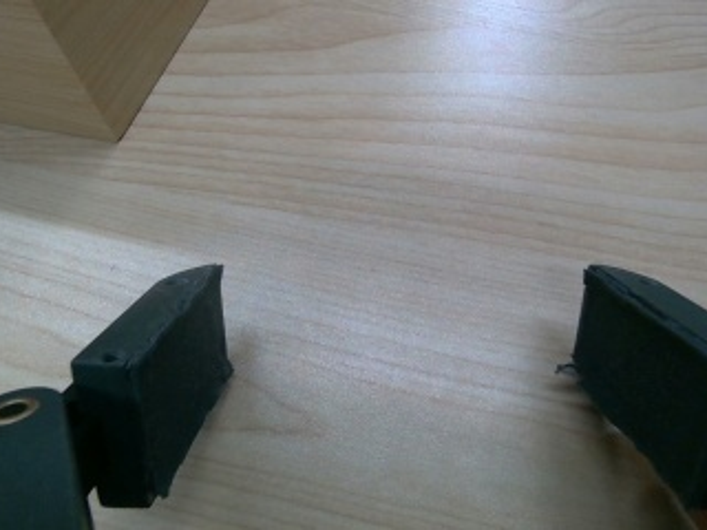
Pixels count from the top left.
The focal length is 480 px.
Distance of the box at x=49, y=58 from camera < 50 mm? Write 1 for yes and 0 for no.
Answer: 0
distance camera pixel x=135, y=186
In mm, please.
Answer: 128
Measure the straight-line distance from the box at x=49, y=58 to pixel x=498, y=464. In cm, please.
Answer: 13.4
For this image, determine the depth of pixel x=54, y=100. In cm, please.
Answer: 12.6
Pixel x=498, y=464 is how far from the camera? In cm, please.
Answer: 9.3
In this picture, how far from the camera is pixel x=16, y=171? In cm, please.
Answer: 13.2
